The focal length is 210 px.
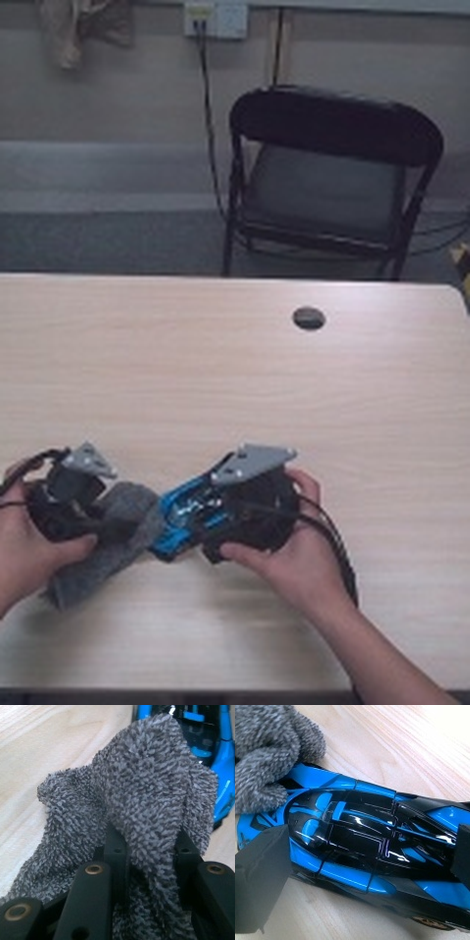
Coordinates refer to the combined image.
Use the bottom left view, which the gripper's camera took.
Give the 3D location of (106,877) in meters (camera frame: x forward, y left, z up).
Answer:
(0.064, 0.003, -0.017)

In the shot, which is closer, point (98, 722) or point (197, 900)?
point (197, 900)

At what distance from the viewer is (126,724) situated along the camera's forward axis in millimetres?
154

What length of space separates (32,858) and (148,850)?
64 mm

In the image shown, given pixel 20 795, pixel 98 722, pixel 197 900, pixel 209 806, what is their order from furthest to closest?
1. pixel 98 722
2. pixel 20 795
3. pixel 209 806
4. pixel 197 900

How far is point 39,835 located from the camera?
12.3cm

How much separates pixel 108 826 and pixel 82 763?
6.9 cm

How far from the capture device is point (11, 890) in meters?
0.092

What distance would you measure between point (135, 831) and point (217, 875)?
0.030 meters

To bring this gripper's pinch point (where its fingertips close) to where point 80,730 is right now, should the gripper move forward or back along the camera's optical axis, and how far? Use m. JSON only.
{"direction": "forward", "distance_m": 0.035}

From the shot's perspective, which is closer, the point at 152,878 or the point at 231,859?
the point at 152,878

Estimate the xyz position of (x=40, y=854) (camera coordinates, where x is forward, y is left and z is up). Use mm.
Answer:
(96, 35, -14)

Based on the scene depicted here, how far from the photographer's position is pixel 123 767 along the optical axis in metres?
0.080

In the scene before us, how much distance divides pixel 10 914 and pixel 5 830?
7.8cm

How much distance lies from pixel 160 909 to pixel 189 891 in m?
0.012

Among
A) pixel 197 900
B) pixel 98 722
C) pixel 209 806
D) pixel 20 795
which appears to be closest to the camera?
pixel 197 900

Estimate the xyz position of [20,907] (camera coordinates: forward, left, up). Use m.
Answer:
(0.057, 0.026, -0.023)

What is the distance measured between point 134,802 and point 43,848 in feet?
0.157

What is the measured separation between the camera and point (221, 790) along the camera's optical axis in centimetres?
12.0

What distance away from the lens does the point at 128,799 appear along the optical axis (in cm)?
7.9

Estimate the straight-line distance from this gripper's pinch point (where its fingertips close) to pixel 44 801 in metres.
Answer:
0.055

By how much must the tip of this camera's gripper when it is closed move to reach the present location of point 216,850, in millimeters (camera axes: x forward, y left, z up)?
(21, -51, -10)

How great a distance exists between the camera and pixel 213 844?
5.33 inches

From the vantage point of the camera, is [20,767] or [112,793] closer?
[112,793]

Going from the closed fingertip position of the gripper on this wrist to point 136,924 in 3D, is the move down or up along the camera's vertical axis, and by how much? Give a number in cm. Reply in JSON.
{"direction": "down", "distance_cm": 3.0}

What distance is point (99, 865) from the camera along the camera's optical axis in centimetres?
7.0

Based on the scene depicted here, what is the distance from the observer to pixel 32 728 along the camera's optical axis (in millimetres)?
144
